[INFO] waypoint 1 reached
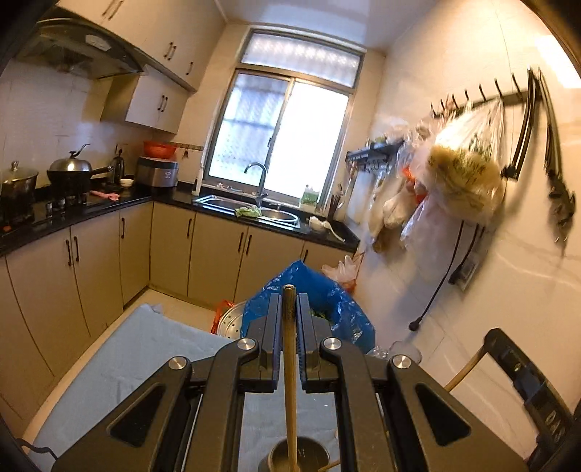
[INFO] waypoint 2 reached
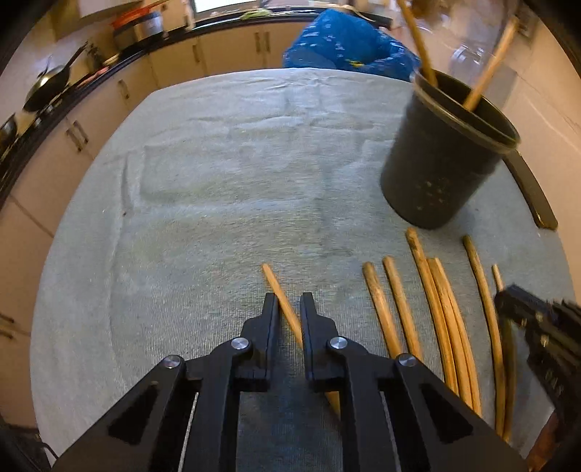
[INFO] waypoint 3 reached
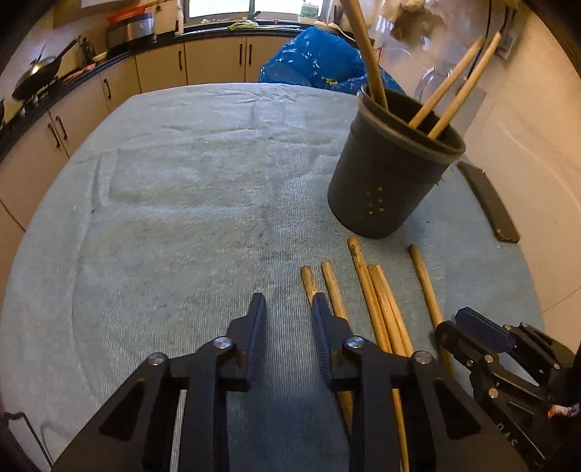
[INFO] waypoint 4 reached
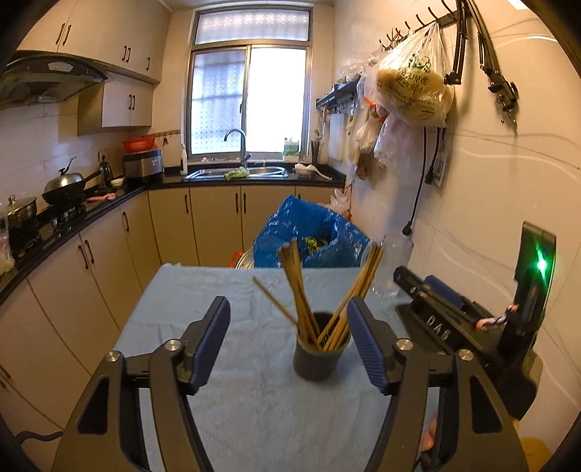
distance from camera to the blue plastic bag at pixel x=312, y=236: 93 centimeters
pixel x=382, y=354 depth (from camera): 8 centimeters
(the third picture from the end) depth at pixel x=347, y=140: 20 centimeters
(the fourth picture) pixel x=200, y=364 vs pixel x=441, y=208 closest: pixel x=200, y=364
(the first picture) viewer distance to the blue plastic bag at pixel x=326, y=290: 79 centimeters
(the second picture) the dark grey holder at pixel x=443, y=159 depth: 10 centimeters
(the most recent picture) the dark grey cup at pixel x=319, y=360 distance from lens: 29 centimeters
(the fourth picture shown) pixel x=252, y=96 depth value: 171 centimeters
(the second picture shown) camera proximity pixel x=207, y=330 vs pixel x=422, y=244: pixel x=207, y=330
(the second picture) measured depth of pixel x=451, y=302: 12 centimeters
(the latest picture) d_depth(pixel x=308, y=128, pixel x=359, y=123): 80 centimeters
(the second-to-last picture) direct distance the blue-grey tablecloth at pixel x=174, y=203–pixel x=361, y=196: 15 centimeters
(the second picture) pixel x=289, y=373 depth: 11 centimeters
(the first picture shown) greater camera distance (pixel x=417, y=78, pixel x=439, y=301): pixel x=417, y=78
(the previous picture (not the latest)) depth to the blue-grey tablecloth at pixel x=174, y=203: 17 centimeters
